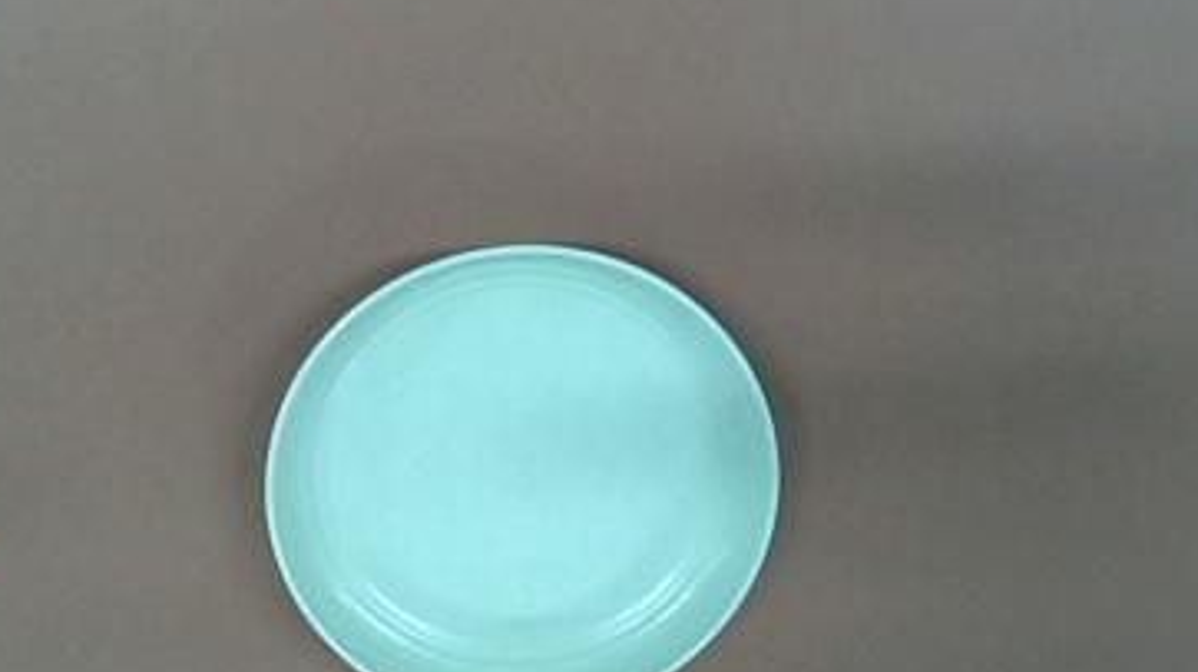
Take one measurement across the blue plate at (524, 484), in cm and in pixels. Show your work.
True size: about 19.9 cm
Edges: (294, 598), (750, 370)
Apparent size = sqrt((750 - 294)^2 + (598 - 370)^2) = 510 px
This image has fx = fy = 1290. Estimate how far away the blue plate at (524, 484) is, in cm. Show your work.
Depth = focal length * true size / apparent size = 1290 * 19.9 / 510 = 50.3 cm
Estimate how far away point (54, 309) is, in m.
0.495
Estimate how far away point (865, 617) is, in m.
0.543
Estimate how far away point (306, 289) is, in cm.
49.5
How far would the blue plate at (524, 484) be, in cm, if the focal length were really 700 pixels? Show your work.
Depth = focal length * true size / apparent size = 700 * 19.9 / 510 = 27.3 cm
